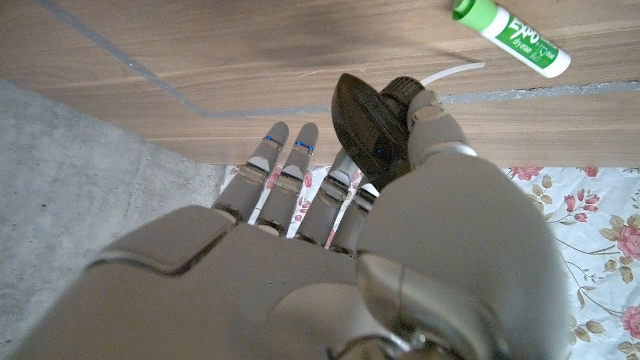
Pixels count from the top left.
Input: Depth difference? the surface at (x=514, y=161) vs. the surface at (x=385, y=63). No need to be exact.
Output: 21 cm
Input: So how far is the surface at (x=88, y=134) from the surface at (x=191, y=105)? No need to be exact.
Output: 22 cm
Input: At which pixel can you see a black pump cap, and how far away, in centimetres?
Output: (x=369, y=122), 12 cm
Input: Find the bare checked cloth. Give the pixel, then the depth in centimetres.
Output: not in frame
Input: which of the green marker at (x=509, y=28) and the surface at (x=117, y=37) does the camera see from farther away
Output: the surface at (x=117, y=37)
